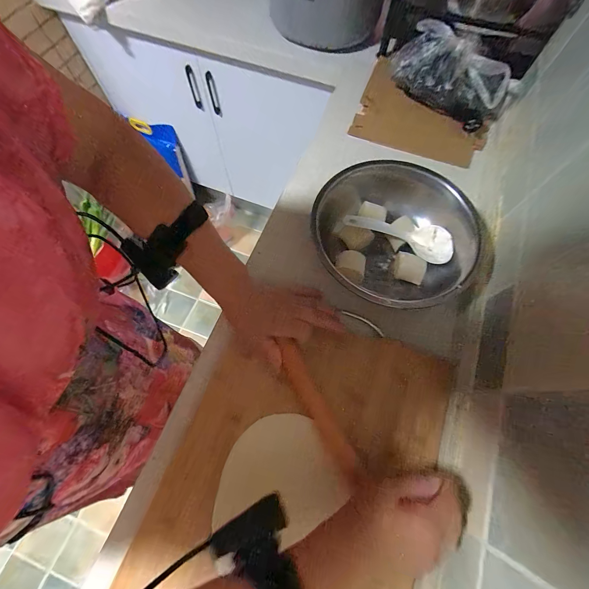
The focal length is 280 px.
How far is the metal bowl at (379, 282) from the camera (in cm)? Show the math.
Edges: (311, 233), (484, 233)
Physical size ≈ 29.1 cm
Size in the image = 484 - 311 = 173 px
Depth = focal length * physical size / size in the image = 280 * 29.1 / 173 = 47.1 cm
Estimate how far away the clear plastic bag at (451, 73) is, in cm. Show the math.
Edges: (405, 44), (502, 107)
Physical size ≈ 24.4 cm
Size in the image = sqrt((502 - 405)^2 + (107 - 44)^2) = 116 px
Depth = focal length * physical size / size in the image = 280 * 24.4 / 116 = 58.9 cm
